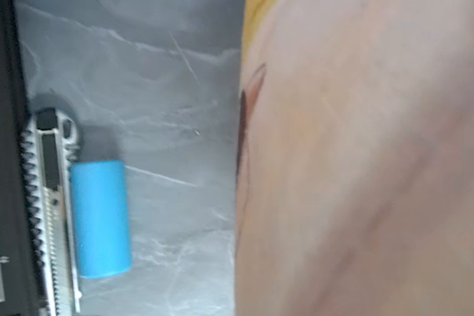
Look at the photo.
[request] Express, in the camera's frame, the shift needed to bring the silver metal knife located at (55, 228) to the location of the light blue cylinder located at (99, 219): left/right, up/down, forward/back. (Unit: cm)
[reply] right: 2.4 centimeters, up: 0.5 centimeters and back: 0.1 centimeters
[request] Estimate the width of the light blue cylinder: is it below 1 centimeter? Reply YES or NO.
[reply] NO
